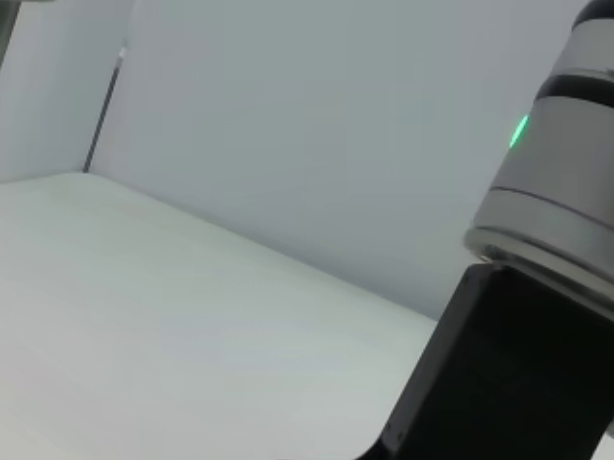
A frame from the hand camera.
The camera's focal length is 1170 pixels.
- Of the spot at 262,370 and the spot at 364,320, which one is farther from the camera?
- The spot at 364,320, I'd say.
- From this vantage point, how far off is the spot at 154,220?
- Estimated at 83.1 cm.
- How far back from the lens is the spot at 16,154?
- Looks like 79.2 cm.
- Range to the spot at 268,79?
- Roughly 85.4 cm from the viewpoint.
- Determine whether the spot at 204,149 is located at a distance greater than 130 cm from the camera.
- no
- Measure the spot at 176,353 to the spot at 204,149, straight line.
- Roughly 29.6 cm.
